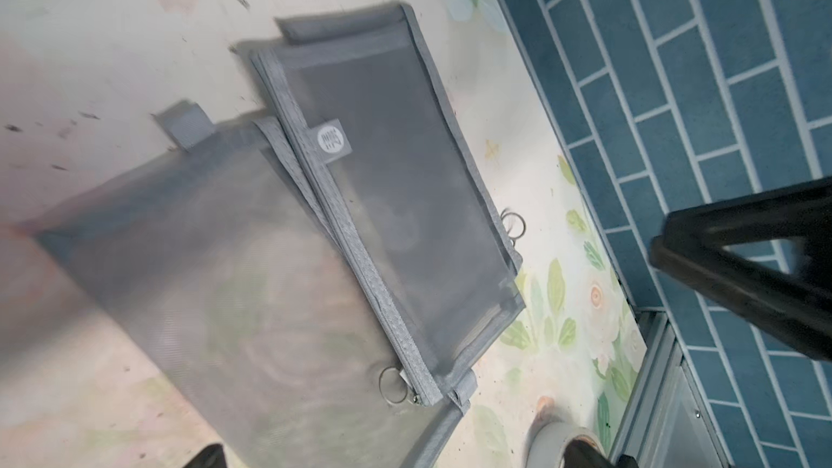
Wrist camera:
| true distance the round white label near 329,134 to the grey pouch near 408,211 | 7.4 centimeters. |
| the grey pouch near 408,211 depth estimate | 26.0 centimeters. |
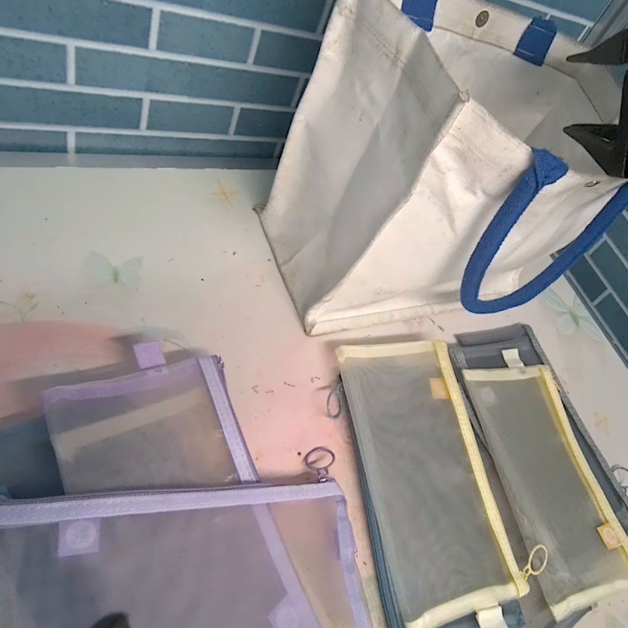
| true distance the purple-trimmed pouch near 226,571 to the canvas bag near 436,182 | 29.0 centimeters. |
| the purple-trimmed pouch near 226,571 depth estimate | 32.9 centimeters. |
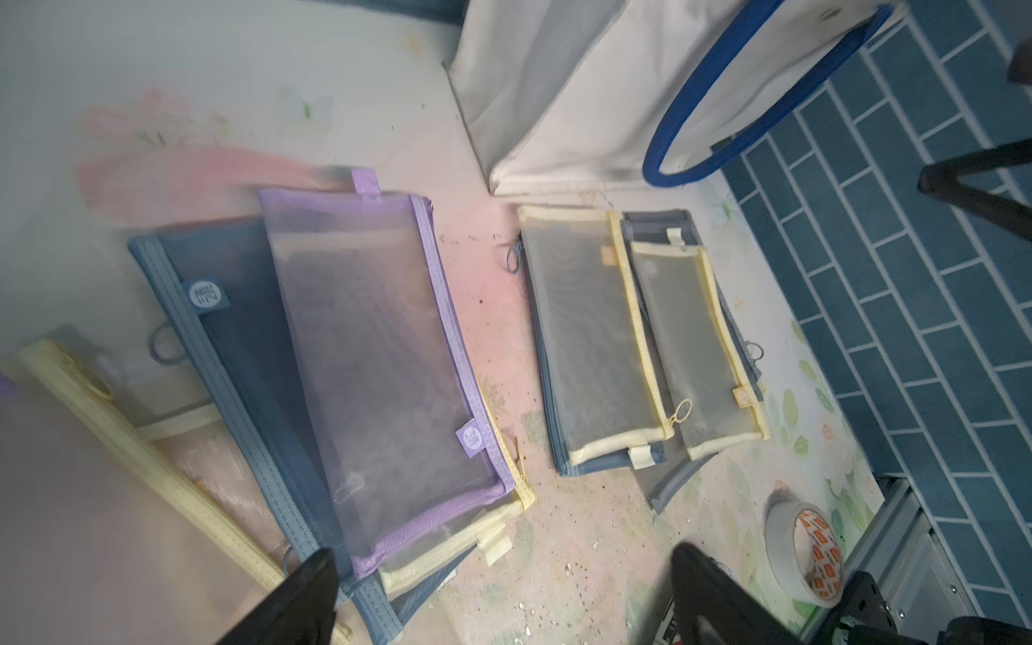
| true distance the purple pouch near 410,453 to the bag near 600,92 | 29.3 centimeters. |
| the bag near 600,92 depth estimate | 28.6 centimeters. |
